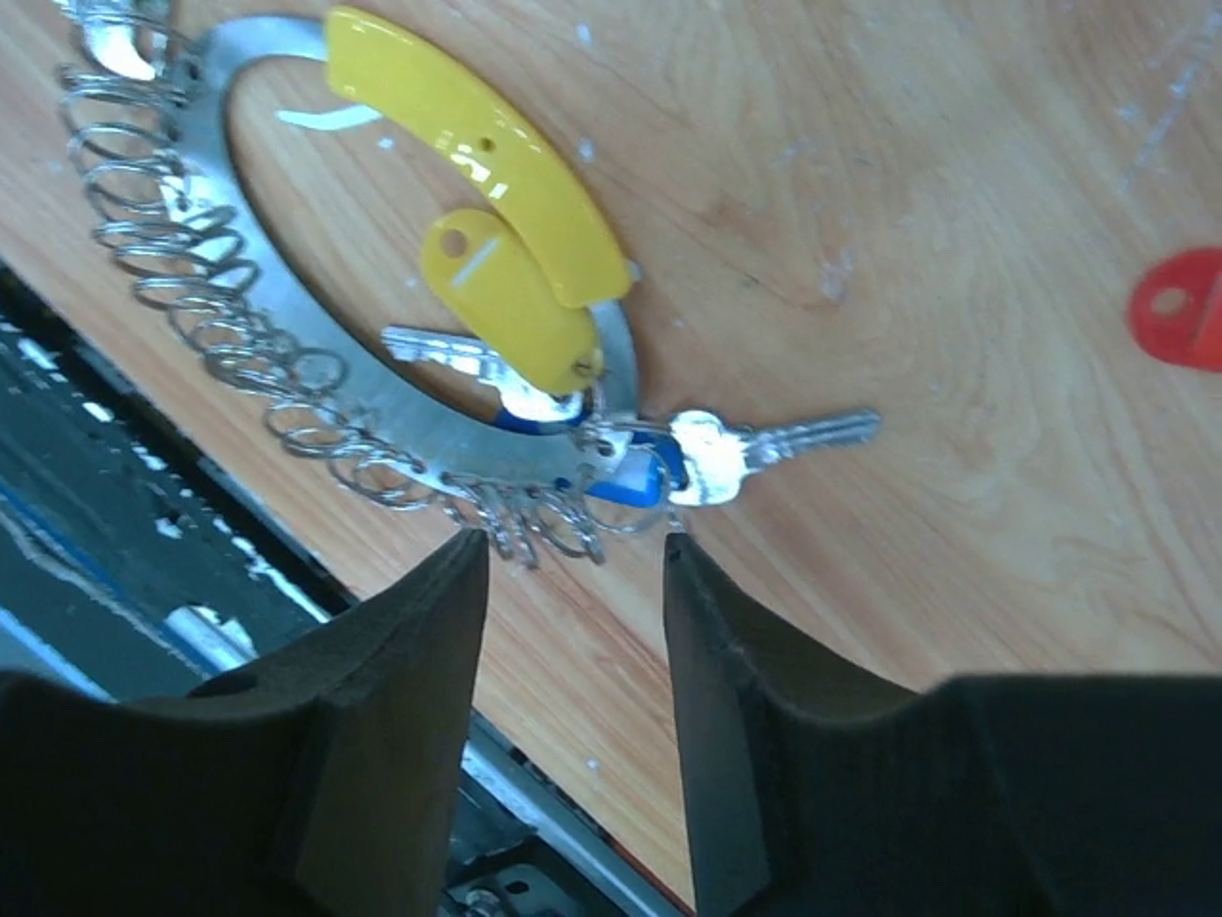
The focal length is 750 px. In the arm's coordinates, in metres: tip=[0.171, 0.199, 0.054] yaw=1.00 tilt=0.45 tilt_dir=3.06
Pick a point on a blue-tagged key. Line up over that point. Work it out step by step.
Blue-tagged key: at (638, 482)
Going straight down, the gripper lands at: (613, 463)
Offset right in the picture ≈ 0.006 m
Offset up in the picture ≈ -0.004 m
Picture right, in the arm's axes = (cos(yaw), sin(yaw)) = (cos(1.00), sin(1.00)) = (0.540, 0.841)
Picture up, in the arm's axes = (-sin(yaw), cos(yaw)) = (-0.841, 0.540)
Move = offset right × picture right + offset up × picture up = 0.006 × (0.540, 0.841) + (-0.004) × (-0.841, 0.540) = (0.007, 0.003) m
Target = tip + move = (0.171, 0.199) + (0.007, 0.003) = (0.178, 0.202) m
Distance to move = √(0.007² + 0.003²) = 0.008 m
Lined up before moving (within 0.02 m)? 0.008 < 0.02, so yes
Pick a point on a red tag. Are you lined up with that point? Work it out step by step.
Red tag: at (1177, 297)
Going straight down, the gripper lands at: (613, 463)
Offset right in the picture ≈ 0.109 m
Offset up in the picture ≈ 0.049 m
Picture right, in the arm's axes = (cos(yaw), sin(yaw)) = (cos(1.00), sin(1.00)) = (0.540, 0.841)
Picture up, in the arm's axes = (-sin(yaw), cos(yaw)) = (-0.841, 0.540)
Move = offset right × picture right + offset up × picture up = 0.109 × (0.540, 0.841) + 0.049 × (-0.841, 0.540) = (0.018, 0.118) m
Target = tip + move = (0.171, 0.199) + (0.018, 0.118) = (0.189, 0.317) m
Distance to move = √(0.018² + 0.118²) = 0.119 m
Lined up (within 0.02 m)? 0.119 ≥ 0.02, so no
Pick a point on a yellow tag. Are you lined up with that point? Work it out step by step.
Yellow tag: at (478, 266)
Going straight down, the gripper lands at: (613, 463)
Offset right in the picture ≈ -0.030 m
Offset up in the picture ≈ 0.047 m
Picture right, in the arm's axes = (cos(yaw), sin(yaw)) = (cos(1.00), sin(1.00)) = (0.540, 0.841)
Picture up, in the arm's axes = (-sin(yaw), cos(yaw)) = (-0.841, 0.540)
Move = offset right × picture right + offset up × picture up = -0.030 × (0.540, 0.841) + 0.047 × (-0.841, 0.540) = (-0.056, 0.000) m
Target = tip + move = (0.171, 0.199) + (-0.056, 0.000) = (0.115, 0.199) m
Distance to move = √((-0.056)² + 0.000²) = 0.056 m
Lined up (within 0.02 m)? 0.056 ≥ 0.02, so no
